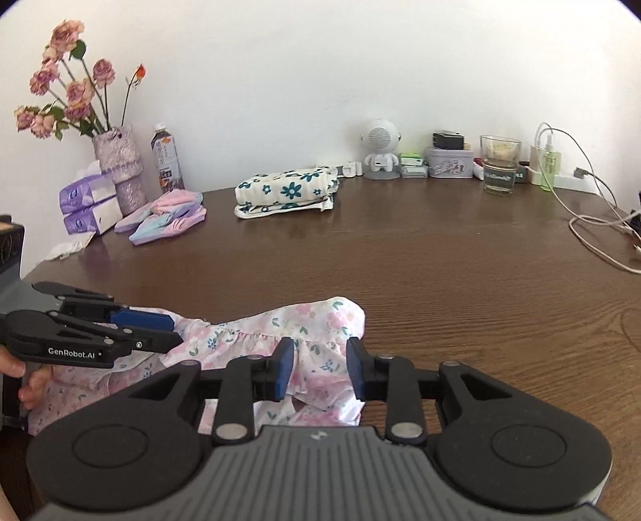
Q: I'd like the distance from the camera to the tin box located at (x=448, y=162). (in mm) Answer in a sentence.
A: Looking through the camera, the tin box located at (x=448, y=162) is about 582 millimeters away.
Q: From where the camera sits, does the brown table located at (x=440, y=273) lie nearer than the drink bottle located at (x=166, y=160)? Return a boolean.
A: true
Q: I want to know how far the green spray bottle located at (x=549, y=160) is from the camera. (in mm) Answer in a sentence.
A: Looking through the camera, the green spray bottle located at (x=549, y=160) is about 466 millimeters away.
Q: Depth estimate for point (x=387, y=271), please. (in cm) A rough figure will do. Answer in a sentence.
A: Point (x=387, y=271) lies at roughly 30 centimeters from the camera.
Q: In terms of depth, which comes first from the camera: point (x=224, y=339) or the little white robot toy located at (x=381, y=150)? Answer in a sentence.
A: Of the two, point (x=224, y=339) and the little white robot toy located at (x=381, y=150), the one nearest the camera is point (x=224, y=339).
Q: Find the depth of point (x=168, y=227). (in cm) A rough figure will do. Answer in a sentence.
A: Measured from the camera, point (x=168, y=227) is 48 centimeters away.
